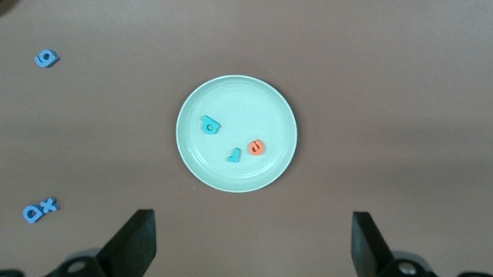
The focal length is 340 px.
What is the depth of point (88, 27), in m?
0.555
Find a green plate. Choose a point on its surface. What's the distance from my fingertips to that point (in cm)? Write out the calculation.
Where the fingertips would meet: at (256, 219), depth ≈ 16.4 cm
Green plate: at (251, 111), depth ≈ 56.4 cm
Forward = object depth − fingertip depth = 56.4 − 16.4 = 40.0 cm
Right of the fingertips ≈ -3.6 cm
Down from the fingertips ≈ -3.7 cm
Straight-line distance = √(forward² + right² + down²) = √(40.0² + (-3.6)² + (-3.7)²) = 40.3 cm
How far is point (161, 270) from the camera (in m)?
0.615
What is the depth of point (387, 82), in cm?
55.6
